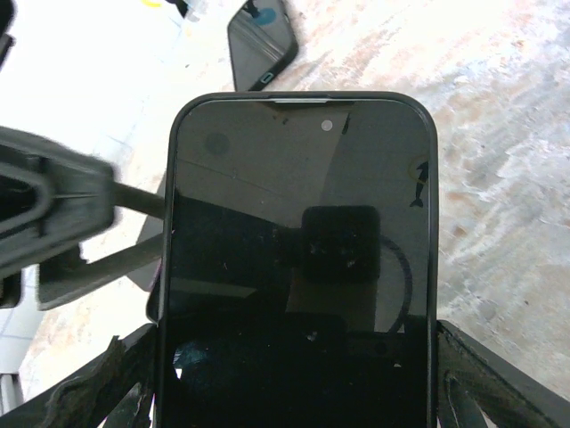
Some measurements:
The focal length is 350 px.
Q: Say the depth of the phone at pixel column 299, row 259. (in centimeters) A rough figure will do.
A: 9 centimeters
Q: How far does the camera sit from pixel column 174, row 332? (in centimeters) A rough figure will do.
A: 9 centimeters
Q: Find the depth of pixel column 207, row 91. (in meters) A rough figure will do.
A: 0.40 meters
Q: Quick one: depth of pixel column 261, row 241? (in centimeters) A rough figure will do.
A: 9 centimeters
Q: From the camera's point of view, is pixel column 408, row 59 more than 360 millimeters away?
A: No
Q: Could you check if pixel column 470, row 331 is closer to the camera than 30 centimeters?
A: Yes
